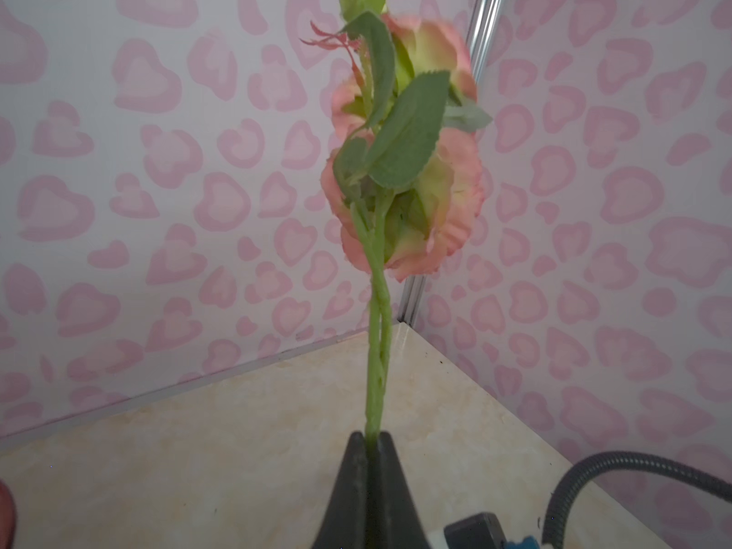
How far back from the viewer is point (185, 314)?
434 millimetres

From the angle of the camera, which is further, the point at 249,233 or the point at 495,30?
the point at 495,30

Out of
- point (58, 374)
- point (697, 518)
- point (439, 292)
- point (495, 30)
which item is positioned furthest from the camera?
point (439, 292)

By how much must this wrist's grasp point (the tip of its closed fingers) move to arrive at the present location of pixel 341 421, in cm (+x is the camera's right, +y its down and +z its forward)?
(-3.5, 14.6, 34.6)

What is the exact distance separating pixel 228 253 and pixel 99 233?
13.8 centimetres

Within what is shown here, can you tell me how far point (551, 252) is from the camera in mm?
500

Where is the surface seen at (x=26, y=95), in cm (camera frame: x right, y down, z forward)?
(-30.2, -14.9, 27.5)

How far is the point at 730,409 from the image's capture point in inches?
14.52

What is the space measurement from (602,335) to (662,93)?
309mm

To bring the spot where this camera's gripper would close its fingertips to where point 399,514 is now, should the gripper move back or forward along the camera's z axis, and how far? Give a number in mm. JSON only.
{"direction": "back", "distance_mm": 31}

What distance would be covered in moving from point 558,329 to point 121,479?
0.618 metres

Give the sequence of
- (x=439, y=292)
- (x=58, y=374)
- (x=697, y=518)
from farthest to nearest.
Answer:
(x=439, y=292) → (x=697, y=518) → (x=58, y=374)

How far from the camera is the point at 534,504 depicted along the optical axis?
15.30 inches

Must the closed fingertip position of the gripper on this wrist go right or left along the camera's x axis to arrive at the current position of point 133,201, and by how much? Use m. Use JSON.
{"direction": "left", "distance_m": 0.263}

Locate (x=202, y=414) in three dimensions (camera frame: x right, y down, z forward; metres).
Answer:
(-0.218, 0.174, 0.412)

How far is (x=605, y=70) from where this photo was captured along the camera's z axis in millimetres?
421

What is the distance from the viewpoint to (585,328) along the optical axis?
0.476 meters

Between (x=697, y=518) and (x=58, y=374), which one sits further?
(x=697, y=518)

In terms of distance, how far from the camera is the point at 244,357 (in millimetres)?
521

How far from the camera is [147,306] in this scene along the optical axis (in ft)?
1.310

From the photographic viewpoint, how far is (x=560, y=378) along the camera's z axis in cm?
51.3

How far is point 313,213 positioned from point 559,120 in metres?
0.405

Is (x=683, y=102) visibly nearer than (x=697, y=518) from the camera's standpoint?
Yes

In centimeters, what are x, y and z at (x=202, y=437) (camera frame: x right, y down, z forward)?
(-20.4, 19.0, 38.4)

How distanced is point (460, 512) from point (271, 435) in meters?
0.249

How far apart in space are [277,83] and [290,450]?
43.5cm

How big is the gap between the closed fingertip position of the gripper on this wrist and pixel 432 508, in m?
0.346
